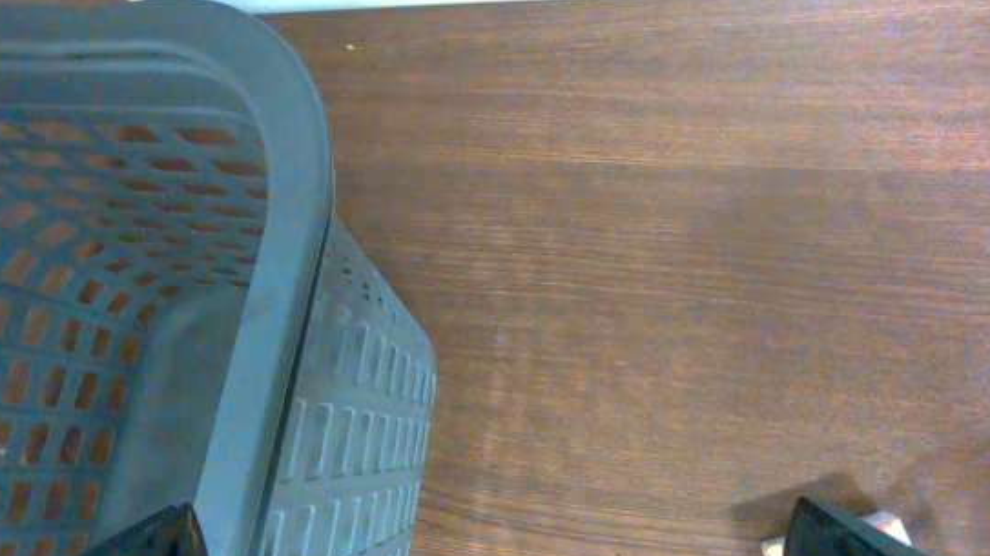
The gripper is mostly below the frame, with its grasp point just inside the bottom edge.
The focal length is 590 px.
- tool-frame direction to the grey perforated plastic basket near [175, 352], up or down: Down
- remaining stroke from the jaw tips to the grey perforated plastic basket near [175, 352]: 13 inches
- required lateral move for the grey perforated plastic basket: Left
